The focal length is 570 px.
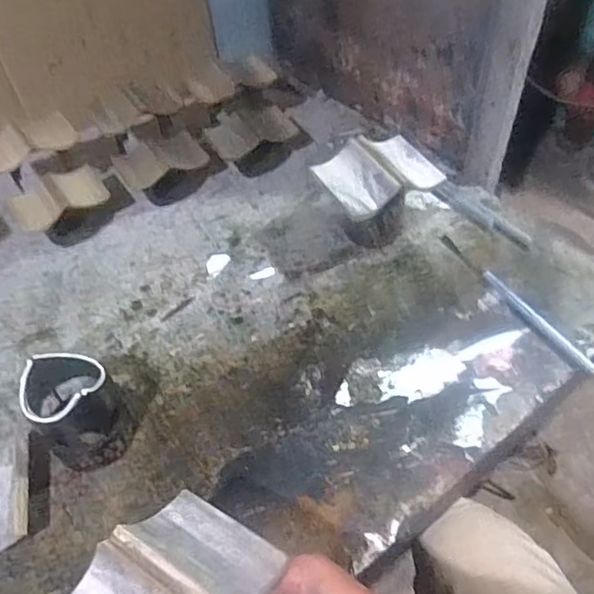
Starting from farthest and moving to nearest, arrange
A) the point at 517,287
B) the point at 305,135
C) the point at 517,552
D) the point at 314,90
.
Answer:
1. the point at 314,90
2. the point at 305,135
3. the point at 517,287
4. the point at 517,552

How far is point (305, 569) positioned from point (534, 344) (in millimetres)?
352

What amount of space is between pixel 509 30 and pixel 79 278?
565 millimetres

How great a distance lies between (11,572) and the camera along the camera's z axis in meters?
0.457

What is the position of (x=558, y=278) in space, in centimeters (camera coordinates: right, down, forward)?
(31.0, -2.2, 65.8)

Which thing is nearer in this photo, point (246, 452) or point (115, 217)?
point (246, 452)

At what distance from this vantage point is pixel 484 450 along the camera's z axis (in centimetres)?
51.4

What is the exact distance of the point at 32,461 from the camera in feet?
1.660

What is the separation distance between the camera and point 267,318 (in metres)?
0.633

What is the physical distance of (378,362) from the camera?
1.926ft

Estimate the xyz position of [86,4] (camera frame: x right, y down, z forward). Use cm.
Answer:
(-29.0, -40.2, 81.2)

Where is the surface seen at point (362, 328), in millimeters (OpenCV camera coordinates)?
(73, 35, 617)

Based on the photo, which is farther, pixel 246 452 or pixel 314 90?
pixel 314 90

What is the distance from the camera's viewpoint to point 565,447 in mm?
991

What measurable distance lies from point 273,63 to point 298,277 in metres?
0.492

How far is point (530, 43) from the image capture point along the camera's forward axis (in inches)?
24.89

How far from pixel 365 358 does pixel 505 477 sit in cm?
59.0

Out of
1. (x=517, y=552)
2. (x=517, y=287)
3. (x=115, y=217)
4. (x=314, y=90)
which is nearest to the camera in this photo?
(x=517, y=552)

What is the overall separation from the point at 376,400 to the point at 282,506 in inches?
5.46

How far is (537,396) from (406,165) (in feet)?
0.956

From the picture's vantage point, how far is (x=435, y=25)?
69.0cm

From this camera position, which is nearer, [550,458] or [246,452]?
[246,452]

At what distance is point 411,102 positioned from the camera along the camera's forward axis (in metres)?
0.784
